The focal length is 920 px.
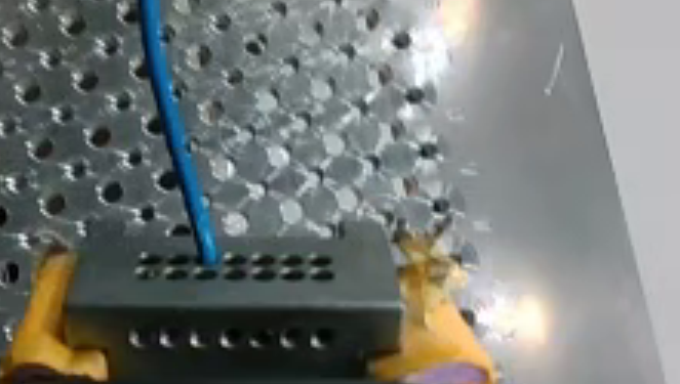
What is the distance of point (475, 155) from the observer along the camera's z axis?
0.328m

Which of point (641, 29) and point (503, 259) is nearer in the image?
point (503, 259)

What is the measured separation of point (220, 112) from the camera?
31.7cm

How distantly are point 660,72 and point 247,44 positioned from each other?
150mm

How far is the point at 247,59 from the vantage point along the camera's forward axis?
1.046 ft

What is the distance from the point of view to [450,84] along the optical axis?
32.9 centimetres

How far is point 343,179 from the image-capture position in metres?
0.320

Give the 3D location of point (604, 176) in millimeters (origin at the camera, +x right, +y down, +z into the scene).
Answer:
(91, -5, 334)

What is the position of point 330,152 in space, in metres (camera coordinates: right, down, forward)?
(-0.003, -0.014, 0.321)

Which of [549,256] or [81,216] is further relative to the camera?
[549,256]

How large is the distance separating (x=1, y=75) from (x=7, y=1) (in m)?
0.026

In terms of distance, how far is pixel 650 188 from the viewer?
0.348 m

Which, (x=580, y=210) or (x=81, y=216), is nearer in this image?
(x=81, y=216)

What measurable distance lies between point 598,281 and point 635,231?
0.028 metres

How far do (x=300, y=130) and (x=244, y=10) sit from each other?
1.80 inches

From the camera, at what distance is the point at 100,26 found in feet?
1.024

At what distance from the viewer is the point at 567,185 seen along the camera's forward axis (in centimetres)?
33.2

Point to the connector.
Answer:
[229,299]
